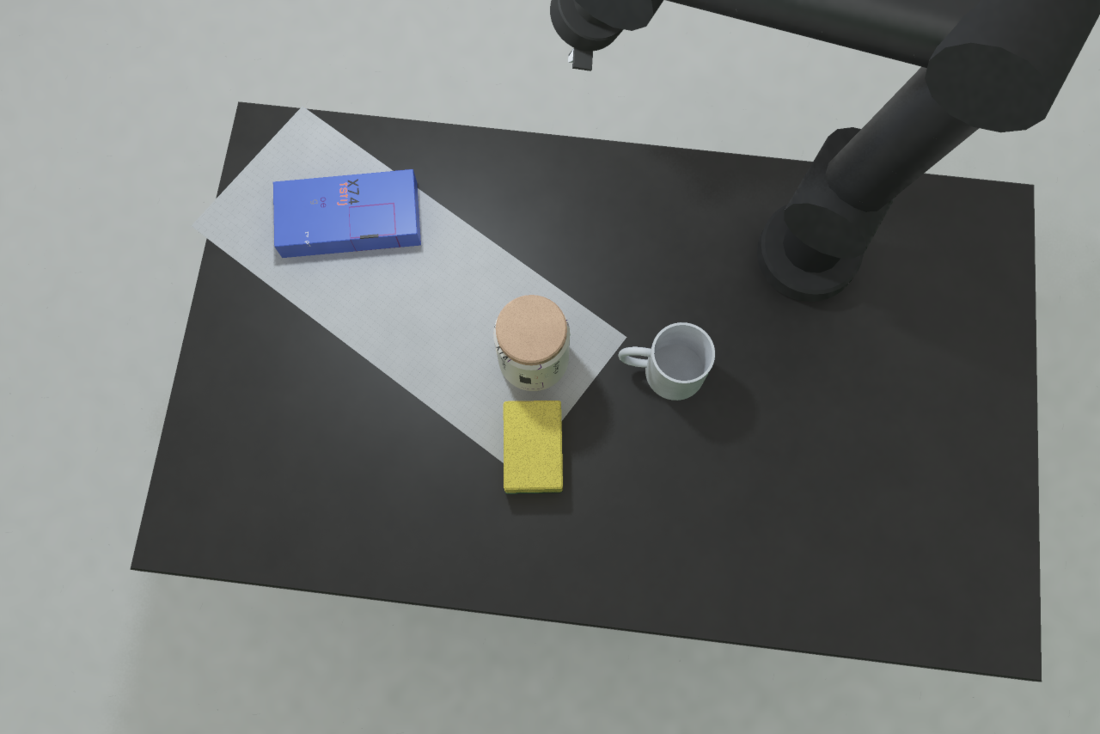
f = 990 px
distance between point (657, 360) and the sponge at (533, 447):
0.6 feet
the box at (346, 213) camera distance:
4.1 feet
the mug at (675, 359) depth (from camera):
4.0 feet
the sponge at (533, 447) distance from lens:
3.8 feet
